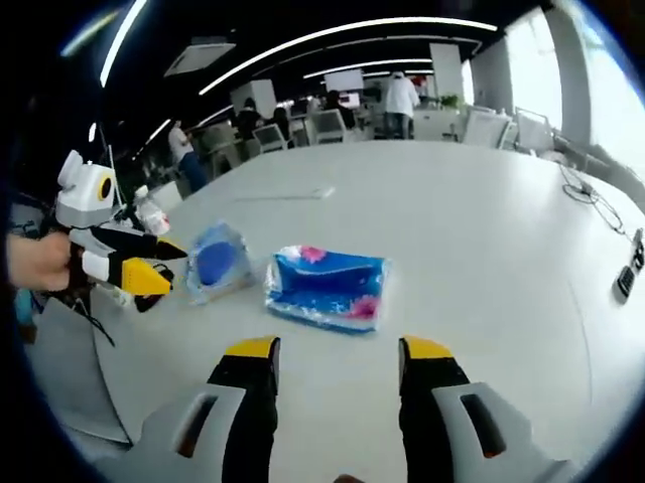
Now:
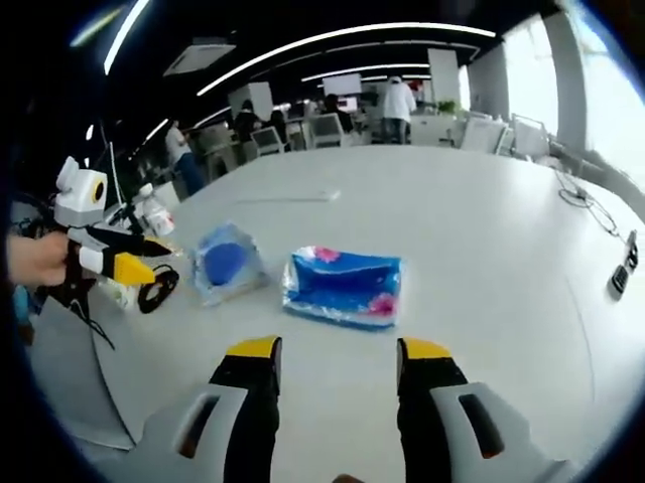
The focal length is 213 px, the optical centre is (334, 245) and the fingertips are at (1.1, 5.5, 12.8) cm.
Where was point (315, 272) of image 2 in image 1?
[298, 272]
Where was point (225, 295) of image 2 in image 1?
[211, 295]
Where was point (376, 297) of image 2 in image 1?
[359, 298]
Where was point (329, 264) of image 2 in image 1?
[313, 264]
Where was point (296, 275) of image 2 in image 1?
[279, 275]
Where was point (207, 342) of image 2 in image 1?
[196, 342]
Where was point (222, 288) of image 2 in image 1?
[210, 287]
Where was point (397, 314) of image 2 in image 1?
[378, 318]
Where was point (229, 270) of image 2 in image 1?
[219, 269]
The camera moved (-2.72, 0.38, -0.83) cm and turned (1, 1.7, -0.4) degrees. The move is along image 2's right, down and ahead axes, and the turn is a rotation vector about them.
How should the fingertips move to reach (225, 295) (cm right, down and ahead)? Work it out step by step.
In image 1: (211, 295)
Lens distortion: too large to triangulate
Depth ~ 26.5 cm
Right of the camera ~ -15.3 cm
Down from the camera ~ 7.0 cm
Offset = (right, down, depth) - fingertips = (-15.3, 7.0, 26.5) - (1.1, 5.5, 12.8) = (-16.4, 1.5, 13.7) cm
If I closed now, would that point be between the fingertips? no
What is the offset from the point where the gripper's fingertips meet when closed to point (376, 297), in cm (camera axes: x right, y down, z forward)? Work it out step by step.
In image 1: (359, 298)
Lens distortion: small
Corrected for the turn = (359, 298) rotated by (-1, -1.7, 0.4) degrees = (352, 302)
Disparity in x = 352 - 376 = -24 px
Pixels from centre = 352 - 334 = 18 px
Depth = (focal length * move right - pixels from centre * move ahead) / disparity = (213 * (-2.72) - 18 * (-0.83)) / (-24) = (-579.36 - (-14.94)) / (-24) = -564.42 / (-24) = 23.5 cm
Right of the camera ~ 4.8 cm
Down from the camera ~ 5.9 cm
Offset = (right, down, depth) - fingertips = (4.8, 5.9, 23.5) - (1.1, 5.5, 12.8) = (3.7, 0.4, 10.7) cm
If I closed now, would that point be between the fingertips? no
